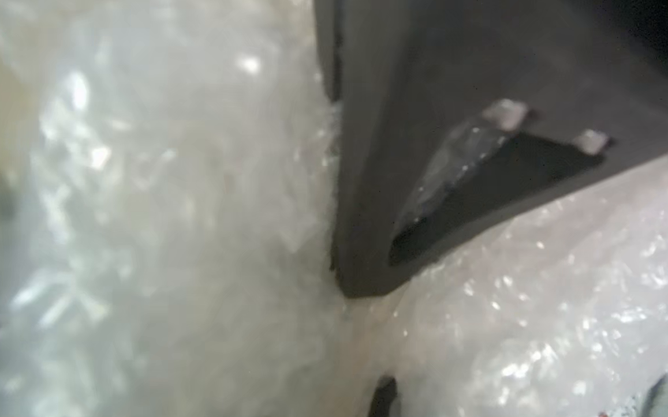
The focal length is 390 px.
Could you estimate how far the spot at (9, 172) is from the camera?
2.8 inches

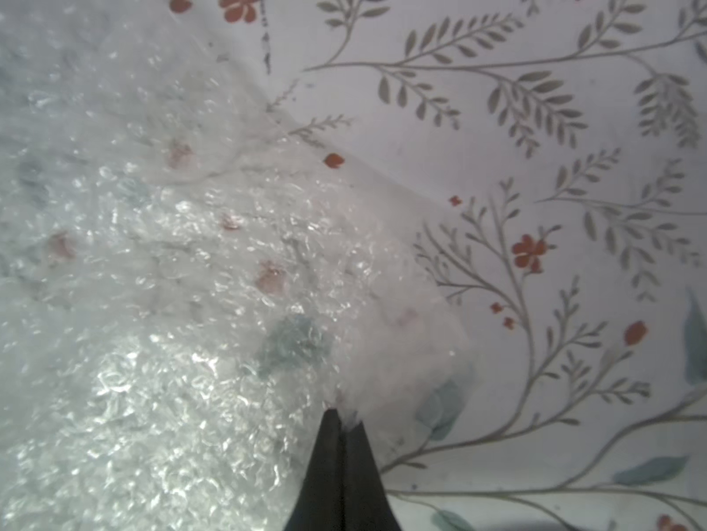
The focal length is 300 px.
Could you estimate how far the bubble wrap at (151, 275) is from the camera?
4.2 inches

